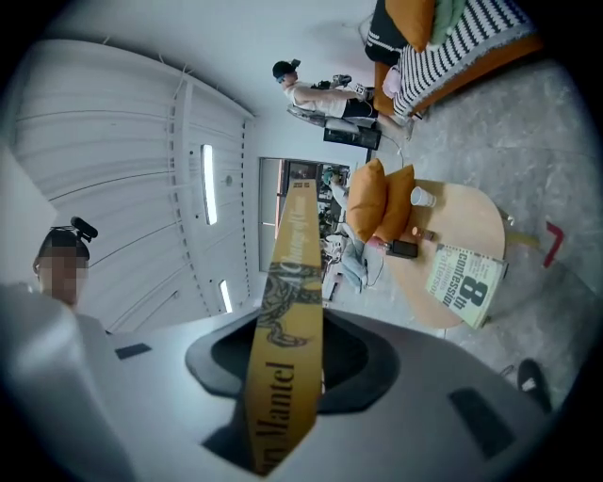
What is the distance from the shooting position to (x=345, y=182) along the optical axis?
3197 mm

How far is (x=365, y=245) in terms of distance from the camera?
2506 mm

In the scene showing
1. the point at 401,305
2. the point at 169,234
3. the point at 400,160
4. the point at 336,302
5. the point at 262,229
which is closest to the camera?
the point at 401,305

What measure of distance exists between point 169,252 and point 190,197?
904 mm

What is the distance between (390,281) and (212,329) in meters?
1.81

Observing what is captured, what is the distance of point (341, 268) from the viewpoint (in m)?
2.59

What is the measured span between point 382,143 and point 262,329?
3.15 metres

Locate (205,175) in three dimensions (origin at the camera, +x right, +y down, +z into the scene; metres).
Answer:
(-1.277, -0.971, 1.746)

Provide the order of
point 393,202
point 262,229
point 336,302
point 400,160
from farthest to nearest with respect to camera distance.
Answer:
point 262,229, point 336,302, point 400,160, point 393,202

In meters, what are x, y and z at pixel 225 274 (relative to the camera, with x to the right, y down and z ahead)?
(-1.744, 0.801, 3.358)

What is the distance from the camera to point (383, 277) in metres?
1.59

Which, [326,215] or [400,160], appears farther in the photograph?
[326,215]

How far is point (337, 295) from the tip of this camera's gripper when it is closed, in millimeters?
4034

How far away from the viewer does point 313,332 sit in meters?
0.07

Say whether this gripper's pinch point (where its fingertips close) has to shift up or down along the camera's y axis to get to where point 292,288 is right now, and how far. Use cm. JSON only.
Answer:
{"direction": "up", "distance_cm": 2.3}

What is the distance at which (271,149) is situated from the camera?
9.991 ft

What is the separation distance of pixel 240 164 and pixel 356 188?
348.5cm

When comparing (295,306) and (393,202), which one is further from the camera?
(393,202)

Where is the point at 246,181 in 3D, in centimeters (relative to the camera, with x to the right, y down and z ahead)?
(-127.4, -163.0, 348.6)

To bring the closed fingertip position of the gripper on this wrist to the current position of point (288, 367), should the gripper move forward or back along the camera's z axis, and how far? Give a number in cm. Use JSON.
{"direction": "back", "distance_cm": 4.5}

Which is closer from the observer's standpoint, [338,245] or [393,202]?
[393,202]

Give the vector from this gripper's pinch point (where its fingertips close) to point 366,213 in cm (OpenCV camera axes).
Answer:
(35.0, -19.6, 52.9)

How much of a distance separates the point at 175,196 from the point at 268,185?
7.995 feet

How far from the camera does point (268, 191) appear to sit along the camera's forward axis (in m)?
3.77

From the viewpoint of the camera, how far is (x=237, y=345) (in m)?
0.07

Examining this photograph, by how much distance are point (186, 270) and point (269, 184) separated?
287.2cm

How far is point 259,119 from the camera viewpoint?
2720 millimetres
